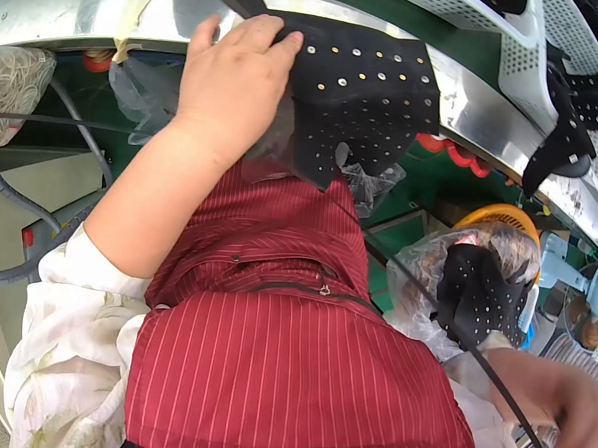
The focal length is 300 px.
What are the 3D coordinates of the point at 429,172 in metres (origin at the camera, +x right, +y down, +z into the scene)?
(0.506, -0.200, 1.052)

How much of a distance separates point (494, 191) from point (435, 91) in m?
1.169

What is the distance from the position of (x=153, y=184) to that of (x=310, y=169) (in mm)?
284

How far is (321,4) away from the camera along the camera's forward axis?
236mm

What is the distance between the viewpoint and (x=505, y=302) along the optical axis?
0.456 metres

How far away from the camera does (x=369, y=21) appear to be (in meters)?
0.250

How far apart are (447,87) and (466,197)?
89.5 centimetres

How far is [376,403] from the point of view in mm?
161

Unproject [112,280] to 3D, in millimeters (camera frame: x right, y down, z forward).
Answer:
(-141, 42, 190)

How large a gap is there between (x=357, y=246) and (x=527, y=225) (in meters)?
0.534

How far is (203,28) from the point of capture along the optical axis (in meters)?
0.194

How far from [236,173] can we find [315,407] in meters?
0.432

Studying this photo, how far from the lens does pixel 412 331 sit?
50.7 centimetres

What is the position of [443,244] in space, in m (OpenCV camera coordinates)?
(0.283, 0.034, 0.530)

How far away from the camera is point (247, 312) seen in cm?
18.8

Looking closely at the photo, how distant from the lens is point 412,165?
109.7 cm

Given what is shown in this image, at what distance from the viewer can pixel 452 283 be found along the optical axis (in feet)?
1.783

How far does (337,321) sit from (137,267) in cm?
16.2
